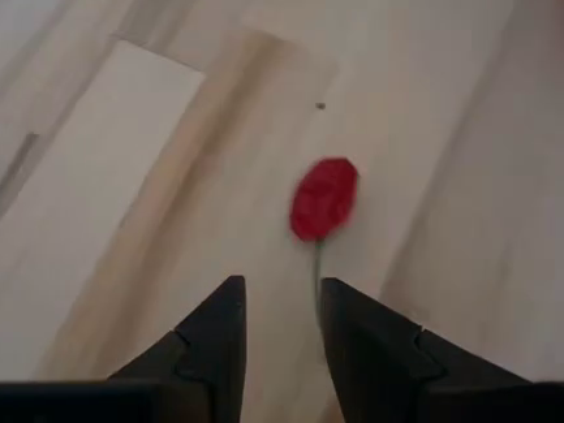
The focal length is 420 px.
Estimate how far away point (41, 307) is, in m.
0.154
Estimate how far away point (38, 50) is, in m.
0.179
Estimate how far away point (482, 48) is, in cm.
16.1
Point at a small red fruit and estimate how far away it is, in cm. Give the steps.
Location: (324, 195)
Edges: (310, 240), (338, 157)
Size in the image = √((338 − 310)² + (240 − 157)²) = 88 px
True size ≈ 3.2 cm
Distance = focal length × true size / size in the image = 420 × 3.2 / 88 = 15.3 cm
